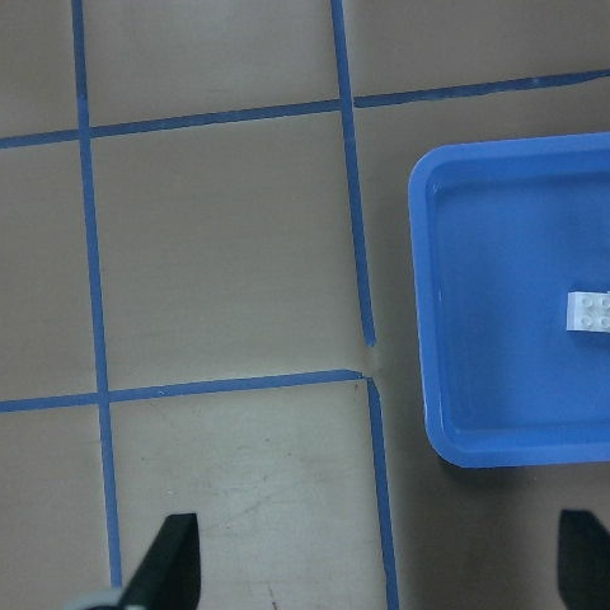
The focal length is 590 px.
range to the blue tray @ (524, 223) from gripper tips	40.3 centimetres
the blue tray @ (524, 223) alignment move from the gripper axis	right by 15.1 centimetres; up by 9.3 centimetres
